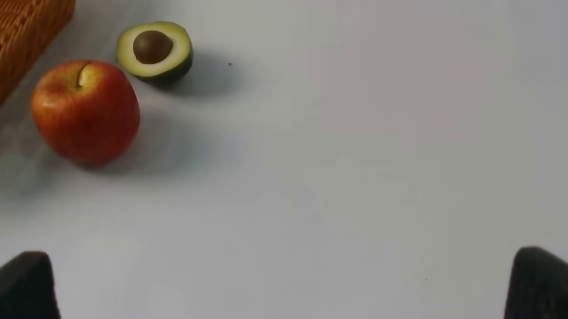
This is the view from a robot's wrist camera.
1. The halved avocado sideways from the fingers: how far (centimetres)?
Left 9.5 cm.
2. Work out how far left or right the red apple is from the claw. In centimetres, please.
Left 13.2 cm.
3. What is the projected distance from the fingertips to the red apple along the approach direction (centimetres)?
29.9 cm.
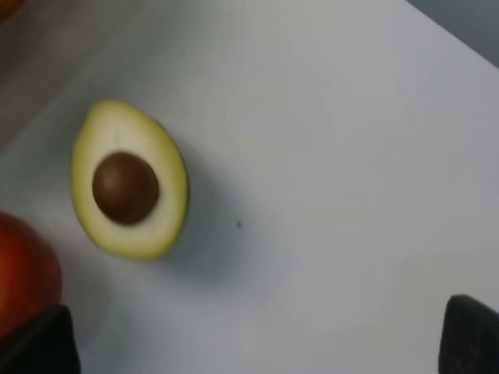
4. The avocado near (129, 173) sideways from the fingers: how far (centimetres)?
Left 6.4 cm.
5. Work out how far left or right the red apple near (30, 268) is from the claw. In centimetres, please.
Left 10.4 cm.
6. What is the projected distance from the fingertips to the red apple near (30, 268) along the approach direction (centimetres)?
8.8 cm.
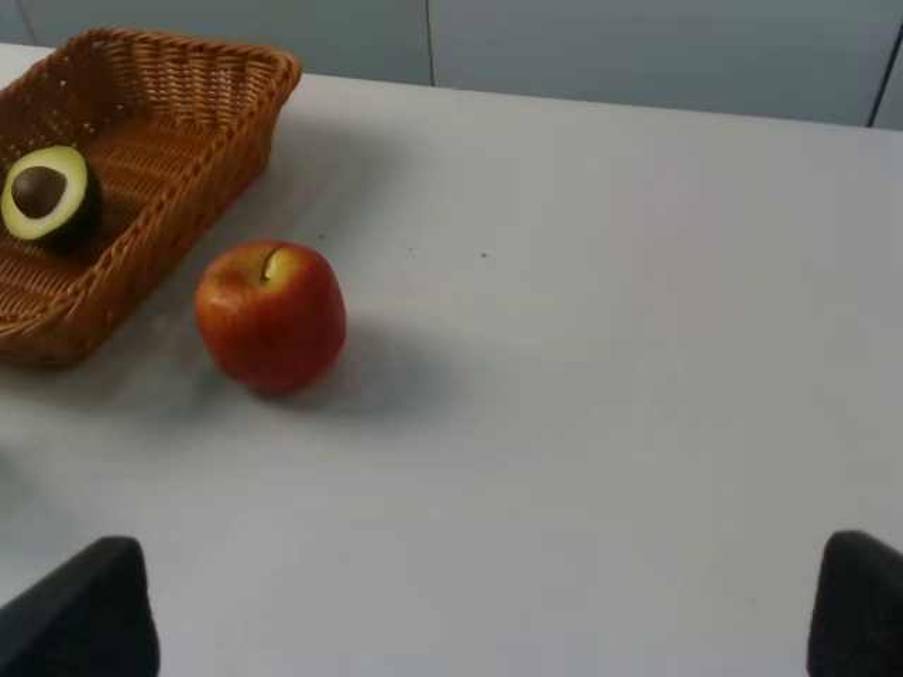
7. The red apple sideways from the fingers: how far (centimetres)?
Left 9.6 cm.
8. What is the projected distance from the fingertips to the red apple along the approach direction (centimetres)?
31.4 cm.
